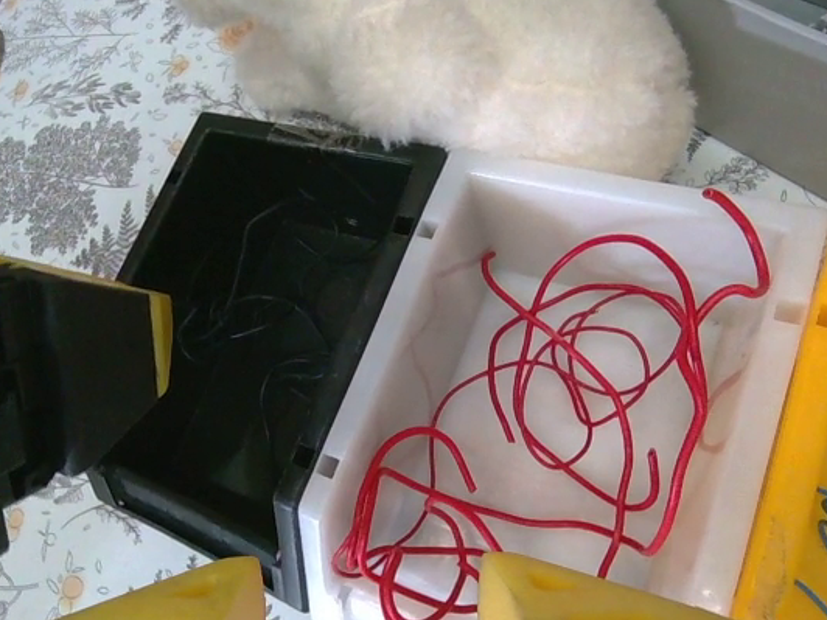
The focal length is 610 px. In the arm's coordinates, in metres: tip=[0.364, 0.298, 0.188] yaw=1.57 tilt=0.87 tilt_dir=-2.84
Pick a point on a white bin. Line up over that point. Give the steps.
White bin: at (375, 431)
Where the gripper would land: (506, 587)
Offset right in the picture ≈ -0.031 m
Offset up in the picture ≈ 0.051 m
Picture right, in the arm's axes = (cos(yaw), sin(yaw)) = (cos(1.57), sin(1.57)) = (0.001, 1.000)
Picture up, in the arm's axes = (-sin(yaw), cos(yaw)) = (-1.000, 0.001)
Move = offset right · picture right + offset up · picture up = -0.031 · (0.001, 1.000) + 0.051 · (-1.000, 0.001) = (-0.051, -0.031) m
Goal = tip + move = (0.364, 0.298) + (-0.051, -0.031) = (0.313, 0.267) m
Length of the move = √((-0.051)² + (-0.031)²) = 0.060 m
Lined up to begin with (within 0.02 m)? 0.060 ≥ 0.02, so no
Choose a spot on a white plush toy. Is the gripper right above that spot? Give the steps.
White plush toy: at (484, 58)
Where the gripper would land: (506, 587)
Offset right in the picture ≈ 0.022 m (measured parallel to the ground, though from here the point appears left of the landing spot)
Offset up in the picture ≈ 0.163 m
Picture right, in the arm's axes = (cos(yaw), sin(yaw)) = (cos(1.57), sin(1.57)) = (0.001, 1.000)
Picture up, in the arm's axes = (-sin(yaw), cos(yaw)) = (-1.000, 0.001)
Move = offset right · picture right + offset up · picture up = 0.022 · (0.001, 1.000) + 0.163 · (-1.000, 0.001) = (-0.163, 0.022) m
Goal = tip + move = (0.364, 0.298) + (-0.163, 0.022) = (0.201, 0.320) m
Length of the move = √((-0.163)² + 0.022²) = 0.164 m
Lined up (within 0.02 m)? 0.164 ≥ 0.02, so no
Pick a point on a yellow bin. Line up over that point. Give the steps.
Yellow bin: at (810, 415)
Where the gripper would land: (506, 587)
Offset right in the picture ≈ 0.093 m
Offset up in the picture ≈ 0.039 m
Picture right, in the arm's axes = (cos(yaw), sin(yaw)) = (cos(1.57), sin(1.57)) = (0.001, 1.000)
Picture up, in the arm's axes = (-sin(yaw), cos(yaw)) = (-1.000, 0.001)
Move = offset right · picture right + offset up · picture up = 0.093 · (0.001, 1.000) + 0.039 · (-1.000, 0.001) = (-0.039, 0.093) m
Goal = tip + move = (0.364, 0.298) + (-0.039, 0.093) = (0.325, 0.391) m
Length of the move = √((-0.039)² + 0.093²) = 0.101 m
Lined up to begin with (within 0.02 m)? 0.101 ≥ 0.02, so no
